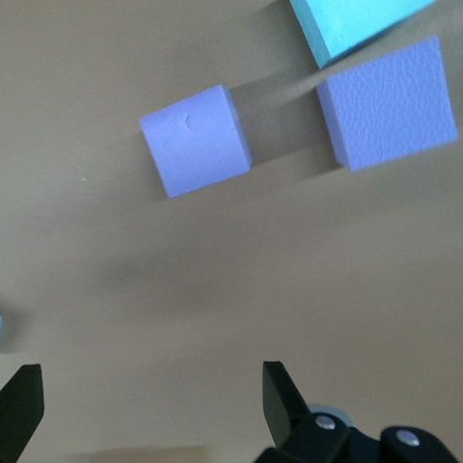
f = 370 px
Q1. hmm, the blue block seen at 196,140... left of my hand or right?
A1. Right

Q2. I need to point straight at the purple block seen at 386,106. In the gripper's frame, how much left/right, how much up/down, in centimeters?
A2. 13.7 centimeters to the right / 12.8 centimeters up

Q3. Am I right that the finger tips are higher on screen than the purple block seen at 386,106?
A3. No

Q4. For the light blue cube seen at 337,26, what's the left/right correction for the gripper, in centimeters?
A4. 10.5 centimeters to the right

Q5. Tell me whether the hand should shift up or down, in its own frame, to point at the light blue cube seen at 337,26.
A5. Up

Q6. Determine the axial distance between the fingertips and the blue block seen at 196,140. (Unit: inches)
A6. 4.1 inches

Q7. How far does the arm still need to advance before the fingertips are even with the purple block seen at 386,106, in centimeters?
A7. 7.3 centimeters

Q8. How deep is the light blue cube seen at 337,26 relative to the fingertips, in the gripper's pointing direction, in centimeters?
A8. 7.3 centimeters

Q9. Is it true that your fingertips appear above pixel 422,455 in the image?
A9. Yes

